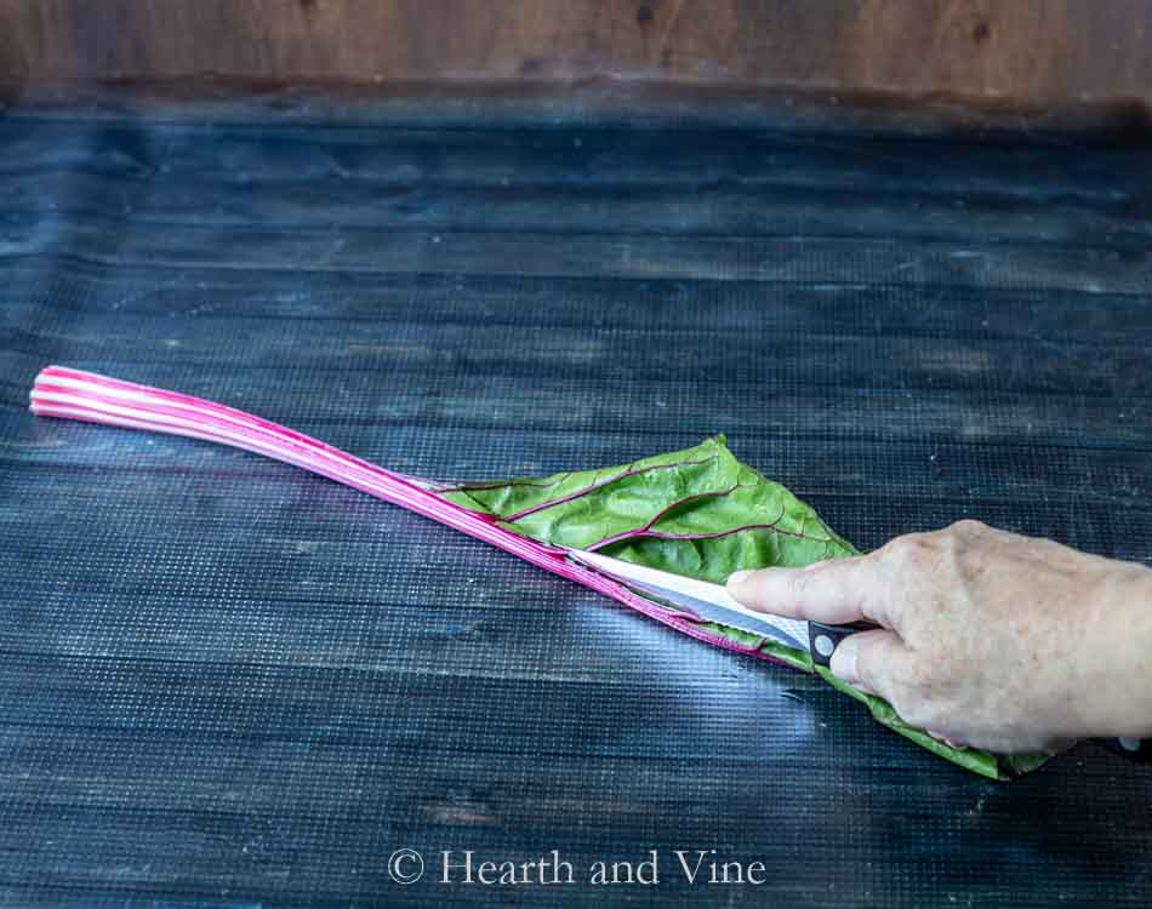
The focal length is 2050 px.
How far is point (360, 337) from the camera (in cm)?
98.5
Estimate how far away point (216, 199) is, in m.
1.08
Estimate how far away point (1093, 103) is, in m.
1.13
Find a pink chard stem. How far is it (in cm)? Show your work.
Position in the image: (323, 463)
Edge pixels: (44, 372), (771, 657)
Span in the image = sqrt((771 - 44)^2 + (657 - 372)^2) = 781 px
True span ≈ 35.0 cm
Distance = focal length * true span / span in the image = 2050 * 35.0 / 781 = 91.9 cm
